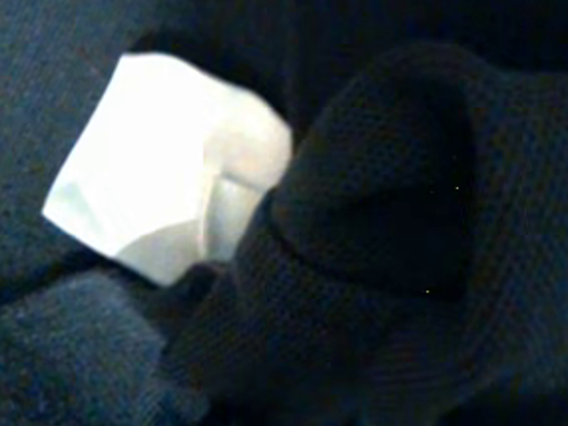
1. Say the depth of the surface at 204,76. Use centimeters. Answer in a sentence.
Measured from the camera, the surface at 204,76 is 8.1 cm away.
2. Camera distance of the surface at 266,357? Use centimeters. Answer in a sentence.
The camera sees the surface at 266,357 at a depth of 8.2 cm.
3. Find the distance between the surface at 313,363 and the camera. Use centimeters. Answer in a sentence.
In this image, the depth of the surface at 313,363 is roughly 8.1 cm.
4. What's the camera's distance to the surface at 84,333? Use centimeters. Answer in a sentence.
The estimated depth of the surface at 84,333 from the camera is 9.3 cm.
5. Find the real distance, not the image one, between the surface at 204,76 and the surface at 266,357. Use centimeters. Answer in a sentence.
The distance from the surface at 204,76 to the surface at 266,357 is 3.6 cm.
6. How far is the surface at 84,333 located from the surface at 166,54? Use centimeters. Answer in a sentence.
A string stretched from the surface at 84,333 to the surface at 166,54 would measure 4.1 cm.
